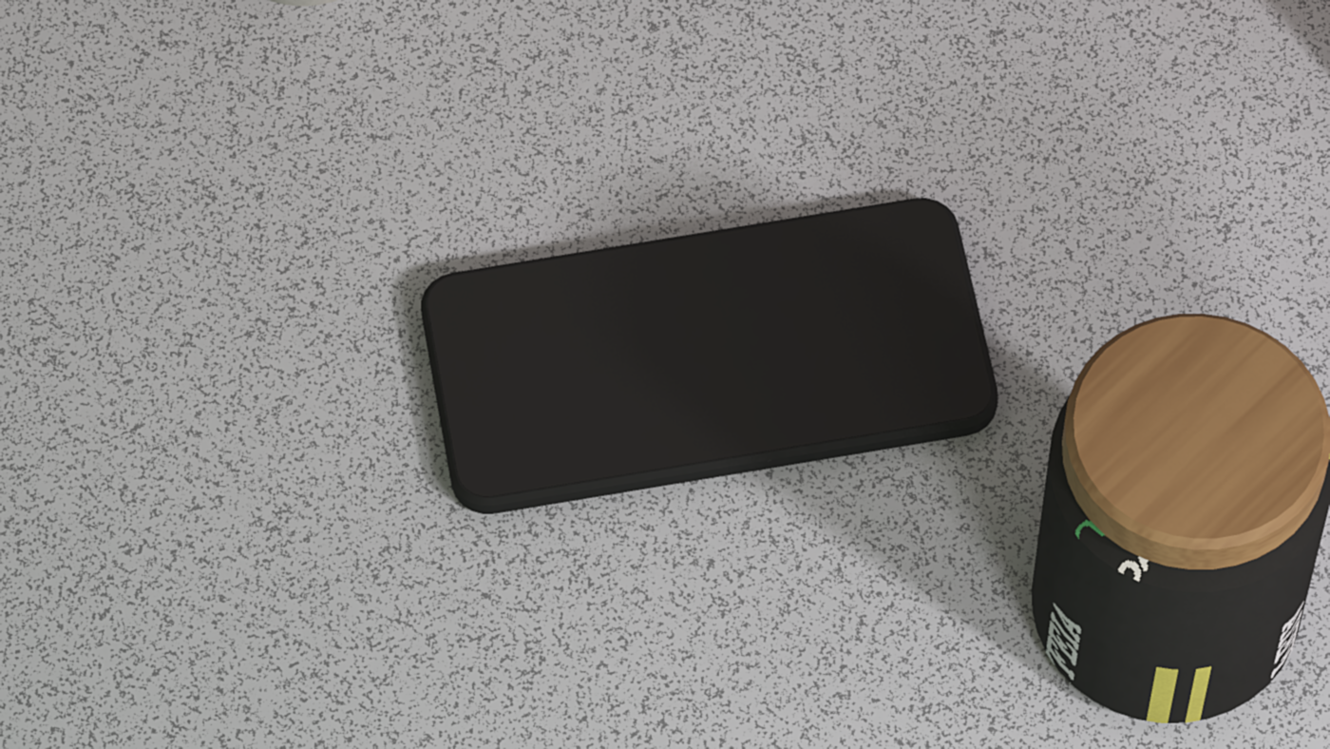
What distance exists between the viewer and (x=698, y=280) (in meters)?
1.311

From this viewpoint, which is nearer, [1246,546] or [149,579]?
[1246,546]

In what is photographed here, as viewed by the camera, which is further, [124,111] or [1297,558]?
[124,111]

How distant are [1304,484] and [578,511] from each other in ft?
0.695

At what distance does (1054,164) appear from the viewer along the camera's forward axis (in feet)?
4.382

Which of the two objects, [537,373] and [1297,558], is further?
[537,373]

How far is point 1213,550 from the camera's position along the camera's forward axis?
3.829 ft

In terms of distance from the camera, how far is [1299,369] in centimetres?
118.7

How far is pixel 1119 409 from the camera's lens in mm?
1182

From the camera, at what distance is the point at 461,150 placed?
4.396 feet

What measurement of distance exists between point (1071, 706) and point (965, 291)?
121 mm

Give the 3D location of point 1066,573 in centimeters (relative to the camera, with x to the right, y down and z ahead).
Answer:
(10.0, 5.0, 121.1)

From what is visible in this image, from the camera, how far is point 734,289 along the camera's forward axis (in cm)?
130.9

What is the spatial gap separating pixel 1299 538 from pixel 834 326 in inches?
6.67

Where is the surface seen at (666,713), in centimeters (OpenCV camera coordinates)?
(0.0, 8.8, 126.0)

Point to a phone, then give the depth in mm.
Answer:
(707, 355), 1300 mm

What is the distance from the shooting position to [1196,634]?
120.3cm

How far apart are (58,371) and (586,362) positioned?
5.62 inches
